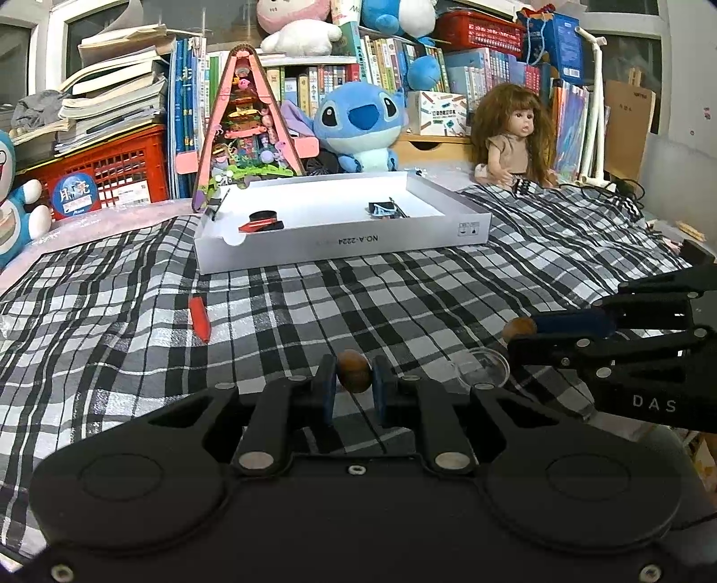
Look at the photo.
The image puts the red crate at 112,172 at a depth of 0.444 m.
The pink triangular toy house at 244,130 and the plaid cloth at 358,291 are 0.342 m apart.
The Stitch plush at 358,125 sits 0.476 m from the camera.
Relative to the camera, the plaid cloth at 358,291 sits at a depth of 0.260 m.
A straight line from the doll at 510,134 to the red crate at 112,172 would be 0.757 m long.
The binder clip at 384,209 lies at roughly 0.406 m from the camera.
